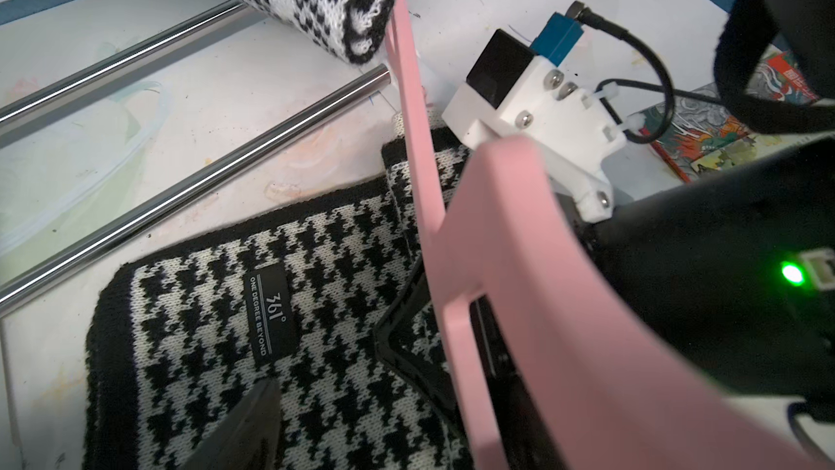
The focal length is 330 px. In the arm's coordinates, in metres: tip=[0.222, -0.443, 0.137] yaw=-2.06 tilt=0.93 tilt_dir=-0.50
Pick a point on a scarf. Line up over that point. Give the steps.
Scarf: at (201, 315)
Where the gripper would land: (396, 369)
Error right in the picture ≈ -0.130 m
Error up in the picture ≈ 0.031 m
Picture right, in the arm's axes = (cos(yaw), sin(yaw)) = (cos(-2.06), sin(-2.06)) = (-0.470, -0.883)
Picture up, in the arm's axes = (-sin(yaw), cos(yaw)) = (0.883, -0.470)
Move = error right · picture right + error up · picture up = -0.130 · (-0.470, -0.883) + 0.031 · (0.883, -0.470) = (0.088, 0.100) m
New position = tip + move = (0.222, -0.443) + (0.088, 0.100) = (0.310, -0.343) m
Distance to move = √(0.088² + 0.100²) = 0.133 m
Lined up to begin with (within 0.02 m)? 0.133 ≥ 0.02, so no
